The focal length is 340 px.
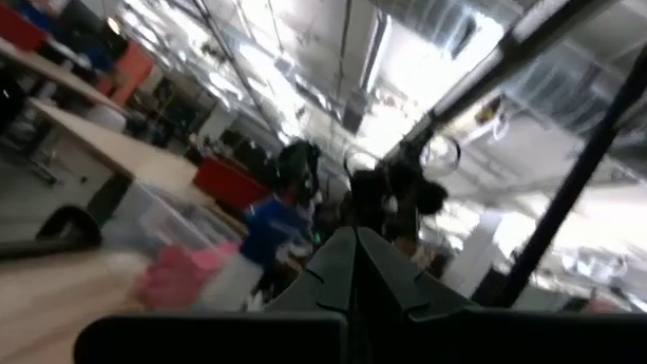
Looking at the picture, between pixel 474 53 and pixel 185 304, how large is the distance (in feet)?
8.607

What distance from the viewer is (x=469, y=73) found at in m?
2.176

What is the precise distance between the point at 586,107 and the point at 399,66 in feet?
6.540

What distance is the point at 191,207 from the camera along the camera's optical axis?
2.491 ft

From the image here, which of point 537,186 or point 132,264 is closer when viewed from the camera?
point 132,264

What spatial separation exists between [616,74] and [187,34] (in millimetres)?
5564

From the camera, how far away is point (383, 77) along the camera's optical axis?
4.318 metres

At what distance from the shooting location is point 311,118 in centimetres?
569.4

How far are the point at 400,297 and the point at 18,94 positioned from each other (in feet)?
11.727

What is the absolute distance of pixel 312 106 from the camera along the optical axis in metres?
5.683

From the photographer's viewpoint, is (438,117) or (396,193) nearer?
(396,193)

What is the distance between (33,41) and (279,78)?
11.308 ft

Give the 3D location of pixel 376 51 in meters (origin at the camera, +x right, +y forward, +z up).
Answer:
(0.572, 3.698, 1.416)

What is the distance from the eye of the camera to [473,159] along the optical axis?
4748 millimetres

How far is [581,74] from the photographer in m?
2.288

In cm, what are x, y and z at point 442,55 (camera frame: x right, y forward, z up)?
(98.7, 281.4, 104.7)

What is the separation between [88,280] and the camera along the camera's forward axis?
517 mm

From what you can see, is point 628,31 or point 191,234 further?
point 628,31

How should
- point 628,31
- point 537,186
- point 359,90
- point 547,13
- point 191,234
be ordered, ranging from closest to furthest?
point 191,234, point 547,13, point 628,31, point 537,186, point 359,90

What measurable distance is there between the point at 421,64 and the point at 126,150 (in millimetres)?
2984

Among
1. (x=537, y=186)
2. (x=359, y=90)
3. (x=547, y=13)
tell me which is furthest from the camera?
(x=359, y=90)

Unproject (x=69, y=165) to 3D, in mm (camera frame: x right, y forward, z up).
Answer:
(-2605, 3489, 173)

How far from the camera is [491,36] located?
2.321 m
